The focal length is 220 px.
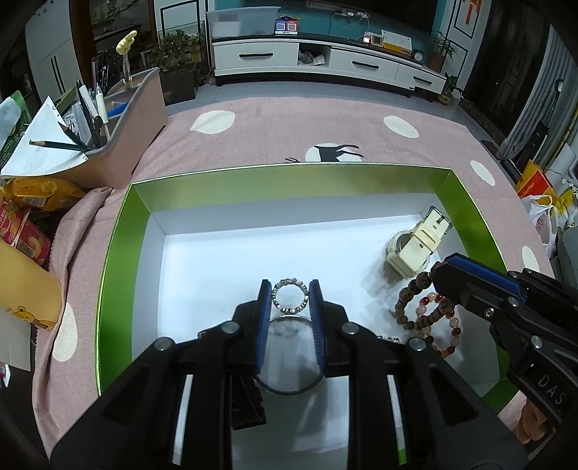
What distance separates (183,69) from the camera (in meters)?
1.100

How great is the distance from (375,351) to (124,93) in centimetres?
38.1

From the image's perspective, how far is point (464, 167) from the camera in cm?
29.7

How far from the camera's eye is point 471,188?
26.7cm

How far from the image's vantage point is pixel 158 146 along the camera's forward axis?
0.871 ft

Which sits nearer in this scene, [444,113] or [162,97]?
[162,97]

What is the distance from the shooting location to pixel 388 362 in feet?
0.207

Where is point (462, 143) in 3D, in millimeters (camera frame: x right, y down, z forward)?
(381, -188, 350)

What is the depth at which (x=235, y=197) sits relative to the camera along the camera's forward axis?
16.2 cm

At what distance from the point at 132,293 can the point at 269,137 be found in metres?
0.244

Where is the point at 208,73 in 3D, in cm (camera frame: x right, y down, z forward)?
(-62.3, -121.1, 133.1)

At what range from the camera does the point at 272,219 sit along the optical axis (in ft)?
0.624

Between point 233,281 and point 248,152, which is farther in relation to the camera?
point 248,152

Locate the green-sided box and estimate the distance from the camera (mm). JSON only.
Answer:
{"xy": [119, 231], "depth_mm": 112}

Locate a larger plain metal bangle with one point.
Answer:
(289, 388)

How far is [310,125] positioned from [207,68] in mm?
1613

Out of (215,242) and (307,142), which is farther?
(307,142)

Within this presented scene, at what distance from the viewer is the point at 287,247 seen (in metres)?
0.191

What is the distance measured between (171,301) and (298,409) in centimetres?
13.0

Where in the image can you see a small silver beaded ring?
(289, 295)
